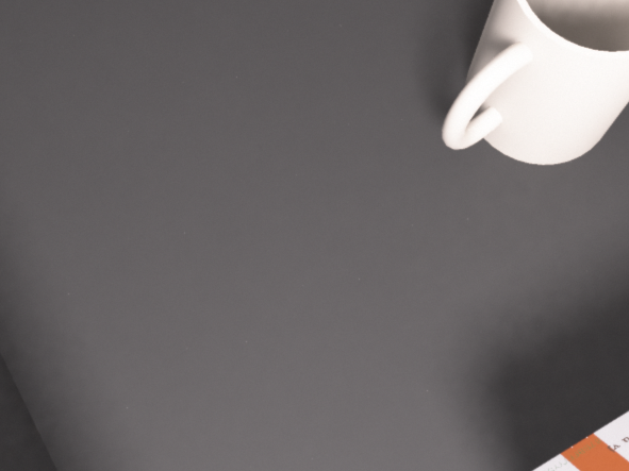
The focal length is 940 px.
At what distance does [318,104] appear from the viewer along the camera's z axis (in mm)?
473

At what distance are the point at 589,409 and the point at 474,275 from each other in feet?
0.263

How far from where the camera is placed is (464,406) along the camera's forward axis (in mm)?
427

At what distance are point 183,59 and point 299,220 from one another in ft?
0.344

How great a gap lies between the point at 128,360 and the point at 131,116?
123 mm

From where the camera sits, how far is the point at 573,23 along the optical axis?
47.0cm

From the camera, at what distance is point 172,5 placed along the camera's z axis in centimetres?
48.9

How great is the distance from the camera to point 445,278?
0.446m

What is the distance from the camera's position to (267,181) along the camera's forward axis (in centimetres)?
46.0

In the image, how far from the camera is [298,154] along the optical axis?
0.464 metres

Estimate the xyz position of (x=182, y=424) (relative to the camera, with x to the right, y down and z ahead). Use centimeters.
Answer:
(-5.9, 8.5, 42.2)

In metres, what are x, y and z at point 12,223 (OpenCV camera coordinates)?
(-0.144, -0.006, 0.450)

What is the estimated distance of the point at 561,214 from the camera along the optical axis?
0.457m

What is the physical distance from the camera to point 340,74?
0.479 m

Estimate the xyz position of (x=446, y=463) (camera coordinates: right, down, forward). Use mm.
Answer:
(59, 102, 419)
